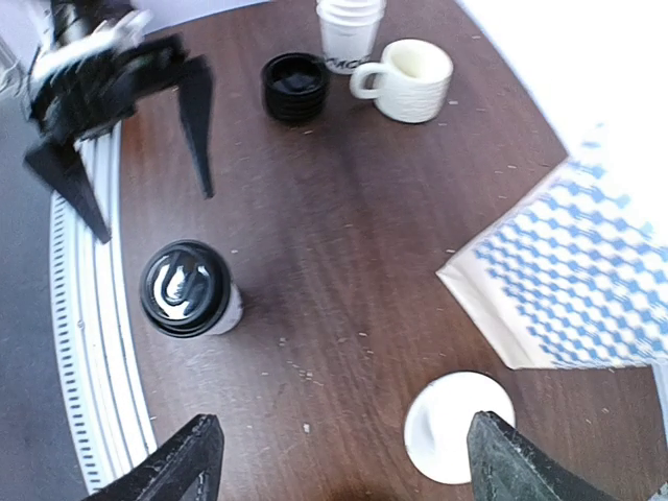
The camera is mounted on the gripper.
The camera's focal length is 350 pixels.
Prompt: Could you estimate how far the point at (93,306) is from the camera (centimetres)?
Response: 38.1 centimetres

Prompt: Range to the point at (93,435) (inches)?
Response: 12.9 inches

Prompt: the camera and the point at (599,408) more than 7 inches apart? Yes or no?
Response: Yes

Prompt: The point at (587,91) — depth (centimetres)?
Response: 44.5 centimetres

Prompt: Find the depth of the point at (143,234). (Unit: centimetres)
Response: 41.8 centimetres

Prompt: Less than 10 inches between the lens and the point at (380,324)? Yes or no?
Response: No

